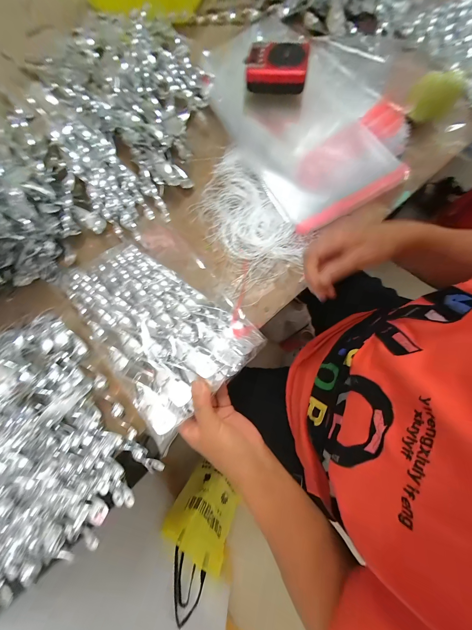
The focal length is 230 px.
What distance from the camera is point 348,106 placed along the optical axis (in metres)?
0.465

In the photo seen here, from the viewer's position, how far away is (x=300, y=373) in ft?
1.318

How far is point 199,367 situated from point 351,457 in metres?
0.191

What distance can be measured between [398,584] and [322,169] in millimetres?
543

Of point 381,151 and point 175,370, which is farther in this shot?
point 381,151

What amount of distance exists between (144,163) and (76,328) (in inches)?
12.86

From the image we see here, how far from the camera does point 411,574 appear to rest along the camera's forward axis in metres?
0.150

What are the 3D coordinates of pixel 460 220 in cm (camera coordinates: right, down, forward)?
(83.4, -35.1, 84.1)

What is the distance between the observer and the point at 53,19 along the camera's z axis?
22.11 inches

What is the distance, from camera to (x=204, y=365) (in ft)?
0.936

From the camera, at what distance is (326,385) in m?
0.350

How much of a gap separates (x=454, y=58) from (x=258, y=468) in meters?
0.835

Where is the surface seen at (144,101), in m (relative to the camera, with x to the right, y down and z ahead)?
(-0.176, -0.411, 0.438)

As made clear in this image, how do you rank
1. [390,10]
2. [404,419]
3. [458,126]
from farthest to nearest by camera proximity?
[390,10] → [458,126] → [404,419]

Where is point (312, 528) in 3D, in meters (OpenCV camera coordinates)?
(0.076, 0.209, 0.223)

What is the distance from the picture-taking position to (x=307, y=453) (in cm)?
33.6

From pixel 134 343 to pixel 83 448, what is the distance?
17.7 cm

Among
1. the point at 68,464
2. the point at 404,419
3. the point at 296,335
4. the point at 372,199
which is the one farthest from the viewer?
the point at 296,335

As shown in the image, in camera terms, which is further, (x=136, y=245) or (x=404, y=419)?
(x=136, y=245)

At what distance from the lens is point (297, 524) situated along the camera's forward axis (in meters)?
0.221

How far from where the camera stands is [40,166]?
0.404 meters

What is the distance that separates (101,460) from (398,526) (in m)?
0.343

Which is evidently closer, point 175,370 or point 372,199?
point 175,370
